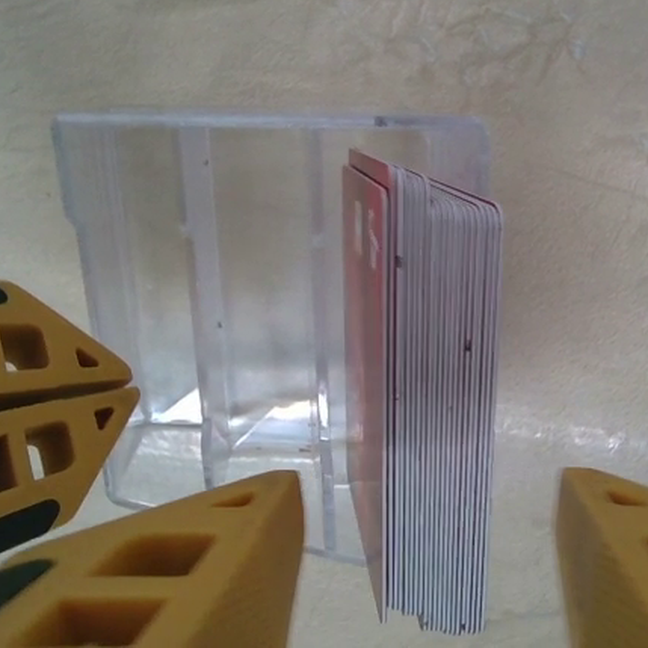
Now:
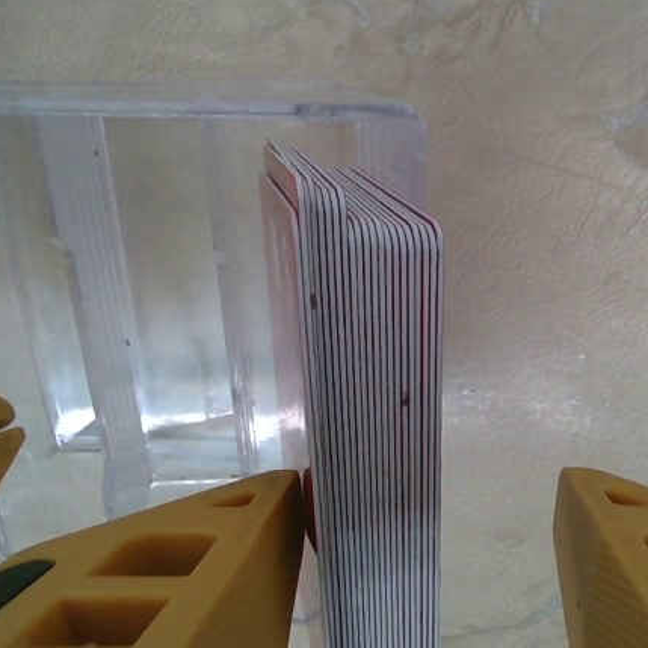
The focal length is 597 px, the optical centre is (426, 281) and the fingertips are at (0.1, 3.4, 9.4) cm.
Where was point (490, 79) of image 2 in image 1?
[537, 105]
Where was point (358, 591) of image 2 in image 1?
[420, 513]
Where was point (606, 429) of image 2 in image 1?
[638, 423]
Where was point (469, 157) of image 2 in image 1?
[518, 172]
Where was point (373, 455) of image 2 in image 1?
[440, 392]
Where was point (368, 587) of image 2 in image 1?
[428, 509]
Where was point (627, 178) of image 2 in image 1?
out of view
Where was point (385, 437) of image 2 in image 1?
[450, 377]
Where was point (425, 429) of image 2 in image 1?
[483, 372]
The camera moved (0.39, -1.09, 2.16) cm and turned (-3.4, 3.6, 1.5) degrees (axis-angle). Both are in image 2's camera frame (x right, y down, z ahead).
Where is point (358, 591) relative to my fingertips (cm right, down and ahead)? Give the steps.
In image 1: (420, 513)
Lens distortion: small
Corrected for the turn = (420, 513) rotated by (3.4, -3.6, -1.5) degrees = (388, 474)
Shift in y = 474 - 591 = -117 px
Pixels from centre = 474 - 281 = 193 px
Depth = (focal length × move down - pixels from centre × move ahead) / shift = (597 × (-1.09) - 193 × 2.16) / (-117) = (-650.73 - 416.88) / (-117) = -1067.61 / (-117) = 9.1 cm
Right of the camera = (x - centre x) × depth / focal length = (358 - 426) × 9.1 / 597 = -1.0 cm
Down from the camera = (y - centre y) × depth / focal length = (591 - 281) × 9.1 / 597 = 4.7 cm
From the fingertips = (right, down, depth) - fingertips = (-1.0, 4.7, 9.1) - (0.1, 3.4, 9.4) = (-1.1, 1.3, -0.3) cm
Between the fingers? maybe
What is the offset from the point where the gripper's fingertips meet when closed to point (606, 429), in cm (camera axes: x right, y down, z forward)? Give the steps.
In image 1: (638, 423)
Lens distortion: small
Corrected for the turn = (638, 423) rotated by (3.4, -3.6, -1.5) degrees = (597, 379)
Shift in y = 379 - 429 = -50 px
Pixels from centre = 379 - 281 = 98 px
Depth = (focal length × move down - pixels from centre × move ahead) / shift = (597 × (-1.09) - 98 × 2.16) / (-50) = (-650.73 - 211.68) / (-50) = -862.41 / (-50) = 17.2 cm
Right of the camera = (x - centre x) × depth / focal length = (606 - 426) × 17.2 / 597 = 5.2 cm
Down from the camera = (y - centre y) × depth / focal length = (429 - 281) × 17.2 / 597 = 4.3 cm
From the fingertips = (right, down, depth) - fingertips = (5.2, 4.3, 17.2) - (0.1, 3.4, 9.4) = (5.1, 0.9, 7.8) cm
Between the fingers? no
